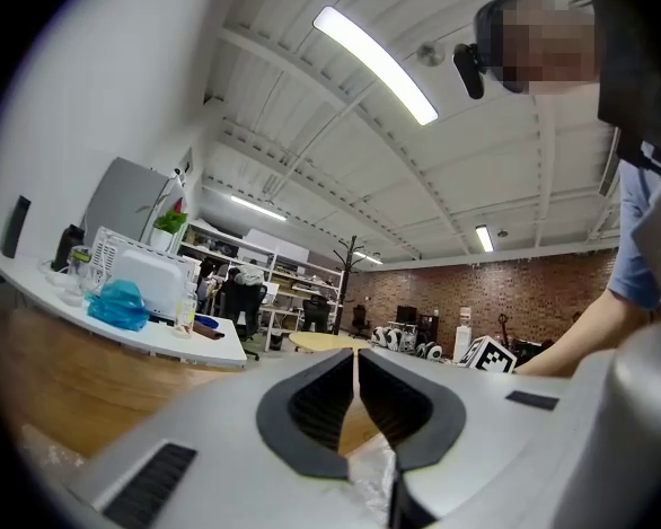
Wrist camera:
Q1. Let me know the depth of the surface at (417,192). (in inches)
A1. around 90.4in

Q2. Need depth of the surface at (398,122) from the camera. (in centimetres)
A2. around 135.8cm

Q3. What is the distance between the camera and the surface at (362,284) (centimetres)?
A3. around 572.3cm

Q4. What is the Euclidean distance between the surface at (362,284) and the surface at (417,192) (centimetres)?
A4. around 389.2cm

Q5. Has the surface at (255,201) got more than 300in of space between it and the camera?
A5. no

